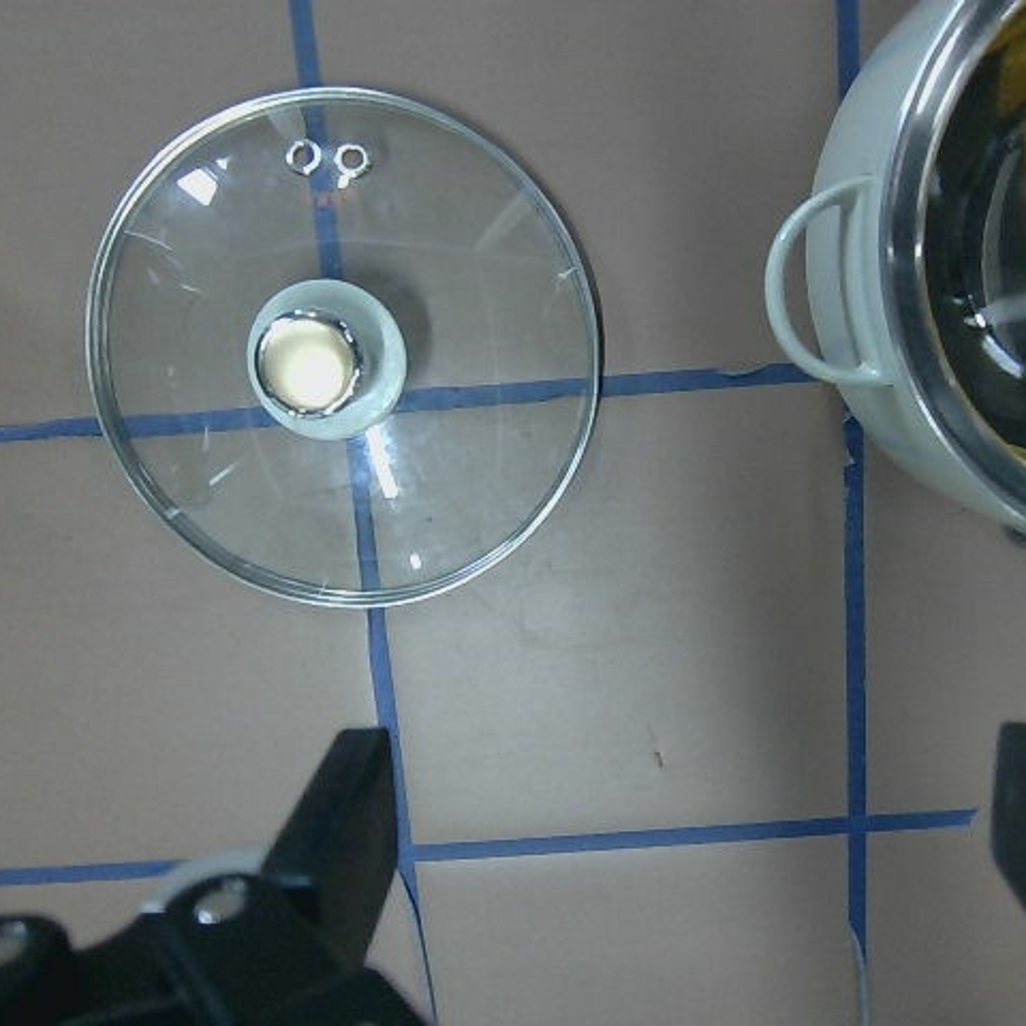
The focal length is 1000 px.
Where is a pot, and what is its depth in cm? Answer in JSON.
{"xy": [898, 225], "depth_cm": 33.2}
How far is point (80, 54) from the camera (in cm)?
43.9
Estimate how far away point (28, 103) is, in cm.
44.3
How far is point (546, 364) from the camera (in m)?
0.47
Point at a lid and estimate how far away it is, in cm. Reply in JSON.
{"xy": [343, 336], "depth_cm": 40.7}
